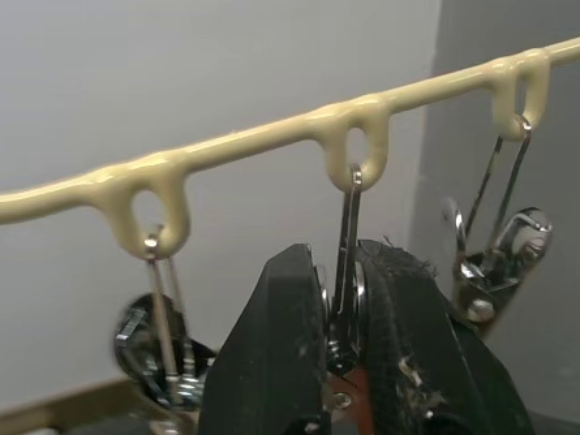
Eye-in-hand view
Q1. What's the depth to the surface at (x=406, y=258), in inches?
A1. 3.5 in

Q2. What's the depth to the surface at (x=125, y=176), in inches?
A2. 3.7 in

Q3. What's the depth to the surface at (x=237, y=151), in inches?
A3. 3.9 in

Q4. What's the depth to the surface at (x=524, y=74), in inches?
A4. 4.8 in

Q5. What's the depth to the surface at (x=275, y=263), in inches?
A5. 3.4 in

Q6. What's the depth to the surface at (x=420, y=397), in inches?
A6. 2.4 in

